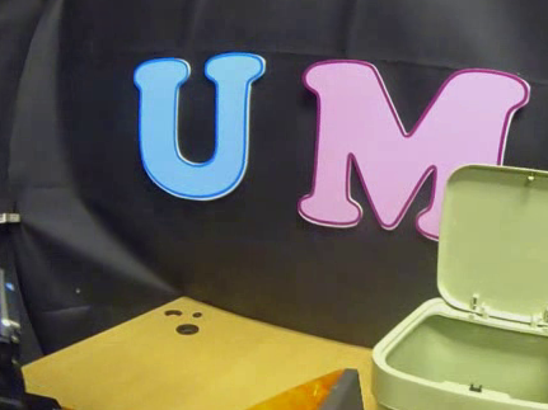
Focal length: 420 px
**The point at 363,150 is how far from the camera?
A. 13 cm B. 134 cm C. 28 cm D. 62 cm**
D. 62 cm

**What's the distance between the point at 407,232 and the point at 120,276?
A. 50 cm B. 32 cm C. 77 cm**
C. 77 cm

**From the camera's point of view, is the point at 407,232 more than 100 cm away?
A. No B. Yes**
A. No

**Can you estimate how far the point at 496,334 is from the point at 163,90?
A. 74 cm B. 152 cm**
A. 74 cm

